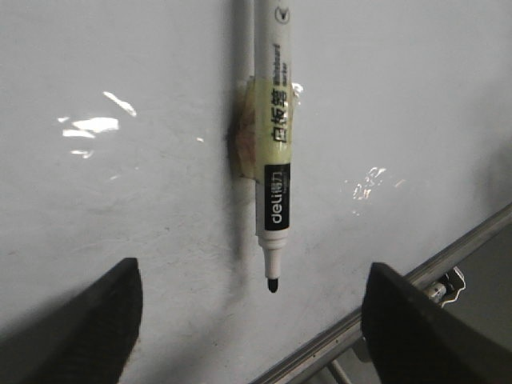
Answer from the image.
Query: How far sideways must you move the gripper to be aligned with the marker at x=273, y=52? Report lengths in centimetres. Use a full sentence.
Result: In the left-right direction, the marker at x=273, y=52 is displaced from the claw by 0.7cm to the right.
Query: How far ahead, along the approach direction, is the marker at x=273, y=52 from the gripper fingers? Report lengths in centimetres. Use a full sentence.
Result: Along the tool axis, the marker at x=273, y=52 sits beyond the tool tip by 5.4cm.
